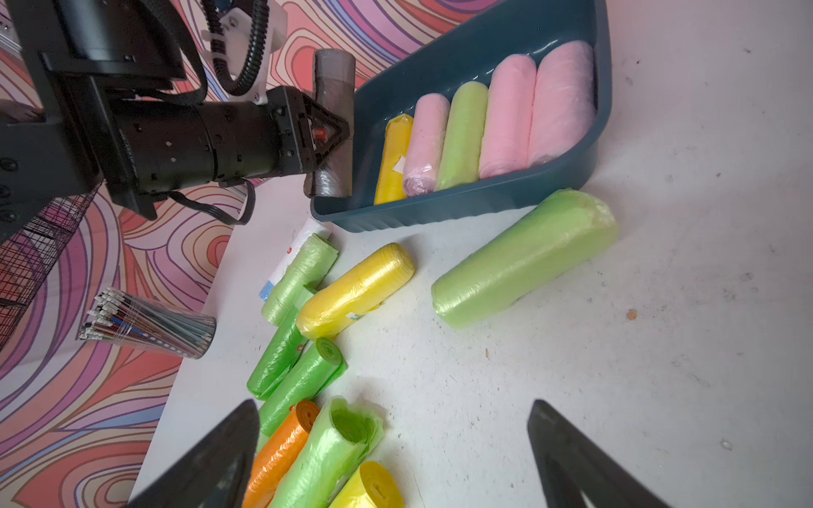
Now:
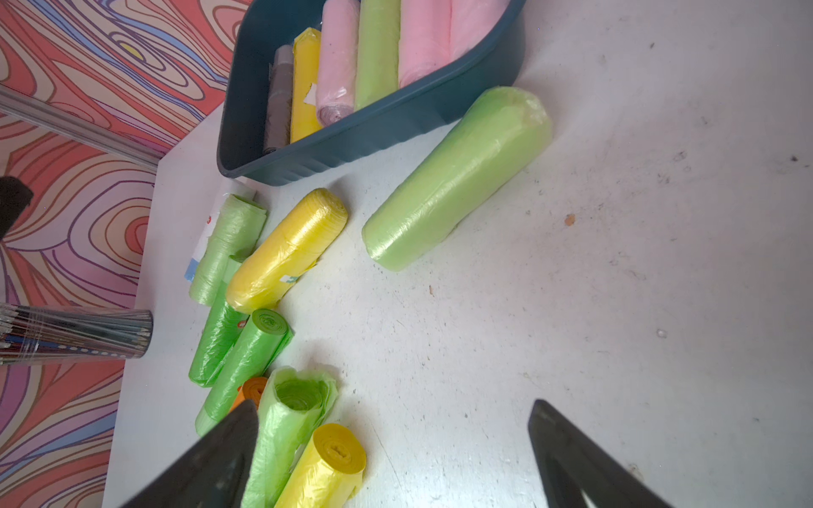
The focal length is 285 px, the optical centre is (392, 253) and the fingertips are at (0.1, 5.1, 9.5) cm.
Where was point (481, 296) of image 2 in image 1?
[537, 369]
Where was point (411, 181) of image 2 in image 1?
[483, 254]
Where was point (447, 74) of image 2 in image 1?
[528, 175]
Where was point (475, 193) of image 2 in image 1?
[540, 274]
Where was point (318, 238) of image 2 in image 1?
[386, 285]
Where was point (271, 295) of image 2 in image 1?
[335, 327]
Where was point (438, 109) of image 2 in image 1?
[511, 195]
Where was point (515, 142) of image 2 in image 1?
[584, 237]
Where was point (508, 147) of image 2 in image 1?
[577, 240]
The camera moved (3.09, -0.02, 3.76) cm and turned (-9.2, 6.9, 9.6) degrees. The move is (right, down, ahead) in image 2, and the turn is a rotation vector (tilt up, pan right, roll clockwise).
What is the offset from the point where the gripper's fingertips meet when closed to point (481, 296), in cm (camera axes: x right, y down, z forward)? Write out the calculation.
Same point in image 1: (537, 369)
Lens distortion: small
With the camera's turn undone = (537, 369) rotated by (9.2, -6.9, -9.6) degrees = (503, 294)
Shift in x = 503 − 481 = 22 px
Pixels from centre = 503 − 392 = 111 px
Depth = (focal length × move right − pixels from centre × move ahead) / shift = (285 × 3.09 − 111 × 3.76) / 22 = (880.65 − 417.36) / 22 = 463.29 / 22 = 21.1 cm
Right of the camera ≈ 6.6 cm
Down from the camera ≈ 2.9 cm
Offset = (right, down, depth) − fingertips = (6.6, 2.9, 21.1) − (0.1, 5.1, 9.5) = (6.5, -2.2, 11.6) cm
Would closing now pinch that exact spot? no
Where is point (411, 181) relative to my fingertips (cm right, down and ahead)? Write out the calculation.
Same point in image 1: (483, 254)
Lens distortion: small
With the camera's turn undone = (483, 254) rotated by (9.2, -6.9, -9.6) degrees = (443, 196)
Shift in x = 443 − 411 = 32 px
Pixels from centre = 443 − 392 = 51 px
Depth = (focal length × move right − pixels from centre × move ahead) / shift = (285 × 3.09 − 51 × 3.76) / 32 = (880.65 − 191.76) / 32 = 688.89 / 32 = 21.5 cm
Right of the camera ≈ 1.4 cm
Down from the camera ≈ -5.1 cm
Offset = (right, down, depth) − fingertips = (1.4, -5.1, 21.5) − (0.1, 5.1, 9.5) = (1.3, -10.2, 12.0) cm
Would closing now pinch that exact spot? no
